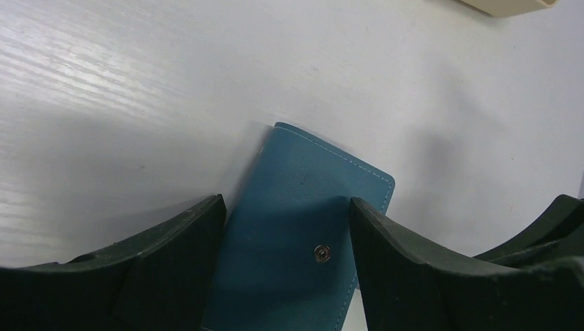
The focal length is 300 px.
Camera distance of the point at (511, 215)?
About 15.1 inches from the camera.

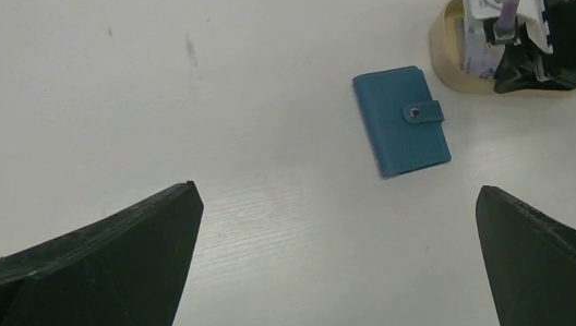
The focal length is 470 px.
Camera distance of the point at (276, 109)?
About 18.3 inches from the camera.

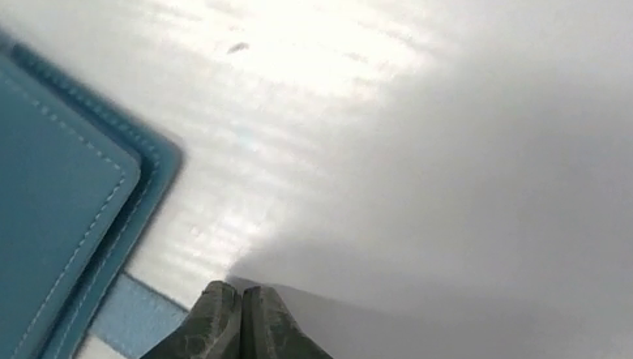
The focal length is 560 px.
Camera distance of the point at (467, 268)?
About 5.6 inches from the camera.

